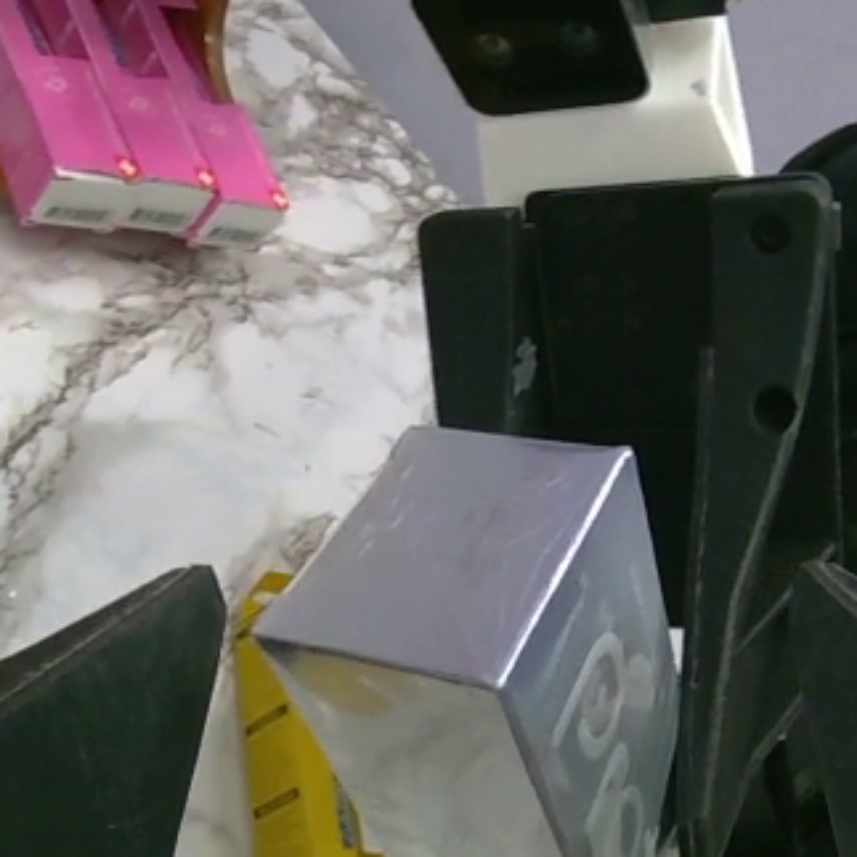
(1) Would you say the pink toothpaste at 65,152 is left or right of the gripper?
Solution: left
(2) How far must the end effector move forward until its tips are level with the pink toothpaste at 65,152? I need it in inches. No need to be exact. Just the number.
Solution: 10
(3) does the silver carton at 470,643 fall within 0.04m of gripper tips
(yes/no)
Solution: yes
